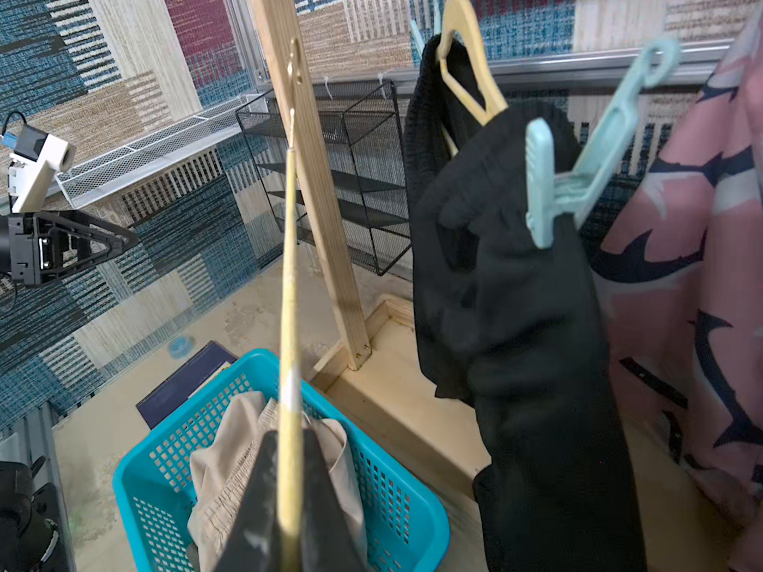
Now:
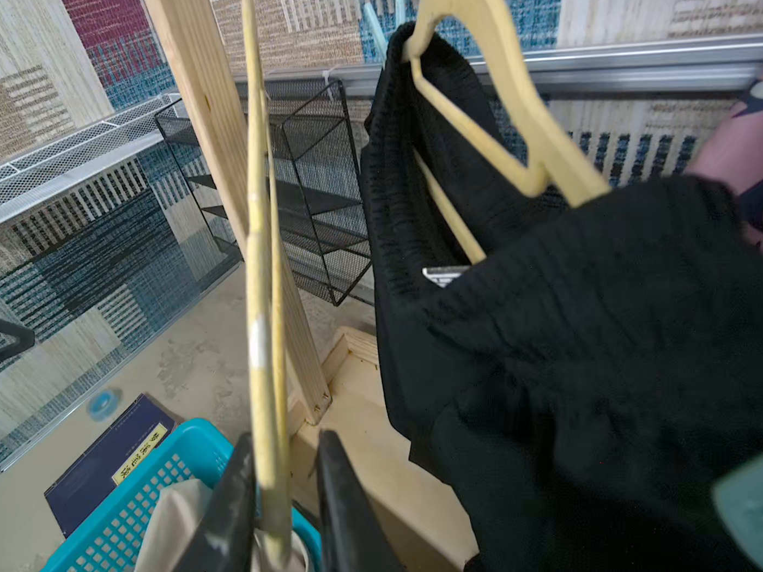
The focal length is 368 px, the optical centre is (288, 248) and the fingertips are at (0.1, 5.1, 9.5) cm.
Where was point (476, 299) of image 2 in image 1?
[452, 181]
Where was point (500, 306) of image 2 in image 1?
[463, 182]
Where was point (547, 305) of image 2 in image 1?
[482, 176]
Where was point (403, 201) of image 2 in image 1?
[429, 157]
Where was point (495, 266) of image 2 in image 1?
[459, 160]
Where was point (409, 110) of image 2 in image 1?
[439, 98]
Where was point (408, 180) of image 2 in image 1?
[434, 144]
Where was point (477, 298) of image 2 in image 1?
[453, 180]
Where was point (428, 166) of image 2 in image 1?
[451, 138]
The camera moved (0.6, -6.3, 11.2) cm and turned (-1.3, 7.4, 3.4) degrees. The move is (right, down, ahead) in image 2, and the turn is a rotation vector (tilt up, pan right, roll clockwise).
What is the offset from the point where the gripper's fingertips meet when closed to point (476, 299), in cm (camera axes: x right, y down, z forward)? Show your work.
In image 1: (452, 181)
Lens distortion: small, but non-square pixels can throw off triangulation
Depth ≈ 11.0 cm
Right of the camera = (x − centre x) × depth ÷ focal length = (476 − 288) × 11.0 ÷ 368 = 5.6 cm
Down from the camera = (y − centre y) × depth ÷ focal length = (299 − 248) × 11.0 ÷ 368 = 1.5 cm
From the fingertips = (right, down, depth) − fingertips = (5.6, 1.5, 11.0) − (0.1, 5.1, 9.5) = (5.5, -3.6, 1.5) cm
Would closing now pinch that exact spot? no
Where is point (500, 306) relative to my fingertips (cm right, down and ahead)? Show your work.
In image 1: (463, 182)
Lens distortion: small, but non-square pixels can throw off triangulation
Depth ≈ 10.5 cm
Right of the camera ≈ 6.0 cm
Down from the camera ≈ 1.5 cm
From the fingertips = (right, down, depth) − fingertips = (6.0, 1.5, 10.5) − (0.1, 5.1, 9.5) = (5.9, -3.6, 1.0) cm
Would closing now pinch that exact spot? no
